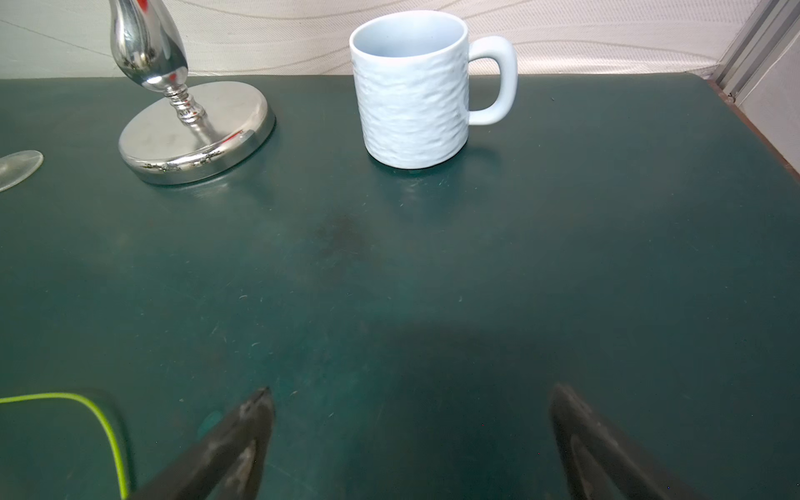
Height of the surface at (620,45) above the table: 33mm
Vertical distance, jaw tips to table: 64mm
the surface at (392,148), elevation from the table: 19mm
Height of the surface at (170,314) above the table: 0mm
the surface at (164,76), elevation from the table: 71mm
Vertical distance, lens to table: 170mm
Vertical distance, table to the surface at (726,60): 21mm
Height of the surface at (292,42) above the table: 34mm
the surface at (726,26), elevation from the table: 50mm
